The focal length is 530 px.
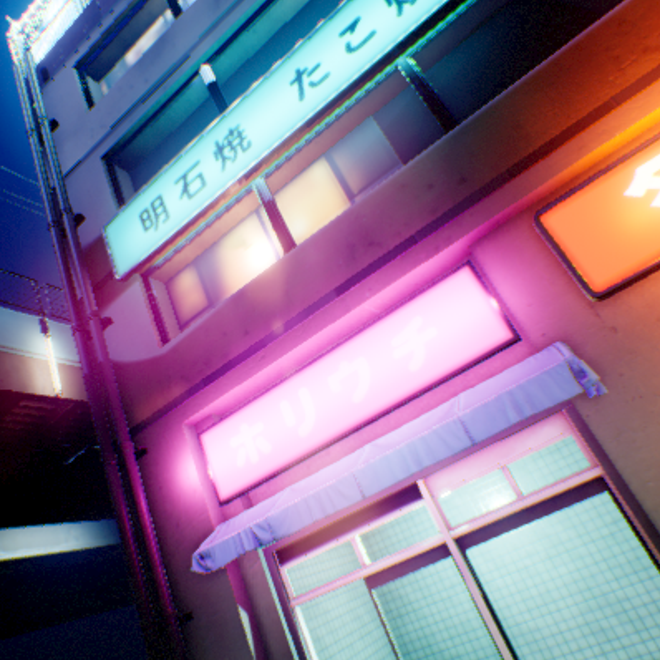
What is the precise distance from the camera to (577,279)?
6032mm

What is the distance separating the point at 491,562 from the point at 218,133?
839 cm

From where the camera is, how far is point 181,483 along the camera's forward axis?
7733mm

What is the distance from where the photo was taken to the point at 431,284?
678 cm

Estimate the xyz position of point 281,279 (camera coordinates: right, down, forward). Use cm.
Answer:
(-74, -73, 775)

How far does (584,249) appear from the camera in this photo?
6.10 metres

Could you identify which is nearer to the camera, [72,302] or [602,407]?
[602,407]

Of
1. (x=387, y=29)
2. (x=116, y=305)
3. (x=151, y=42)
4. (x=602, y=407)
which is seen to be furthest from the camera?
(x=151, y=42)

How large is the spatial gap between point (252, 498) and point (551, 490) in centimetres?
404

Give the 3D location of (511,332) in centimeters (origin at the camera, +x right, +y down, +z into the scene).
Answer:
(202, 4, 622)

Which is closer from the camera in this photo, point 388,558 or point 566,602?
point 388,558

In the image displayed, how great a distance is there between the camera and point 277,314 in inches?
301

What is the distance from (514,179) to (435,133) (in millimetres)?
1867

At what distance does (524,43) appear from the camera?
760cm

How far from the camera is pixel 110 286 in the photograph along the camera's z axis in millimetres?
9489

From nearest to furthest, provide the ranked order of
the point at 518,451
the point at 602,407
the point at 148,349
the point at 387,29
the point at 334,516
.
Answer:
the point at 602,407
the point at 518,451
the point at 334,516
the point at 387,29
the point at 148,349

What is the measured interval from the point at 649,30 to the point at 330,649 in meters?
8.59

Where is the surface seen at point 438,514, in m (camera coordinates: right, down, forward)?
(1.27, 2.21, 6.39)

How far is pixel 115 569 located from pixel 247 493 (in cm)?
3298

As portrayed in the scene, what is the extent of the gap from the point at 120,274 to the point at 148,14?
6.33 meters

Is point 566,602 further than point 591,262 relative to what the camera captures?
Yes

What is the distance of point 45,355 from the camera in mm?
13811

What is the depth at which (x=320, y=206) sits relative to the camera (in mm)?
8501
